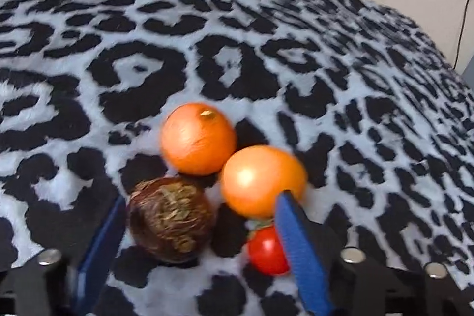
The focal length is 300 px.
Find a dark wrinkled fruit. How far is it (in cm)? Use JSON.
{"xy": [170, 219], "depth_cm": 12.4}
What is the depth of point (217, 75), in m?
0.221
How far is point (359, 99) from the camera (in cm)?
24.1
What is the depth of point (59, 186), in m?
0.141
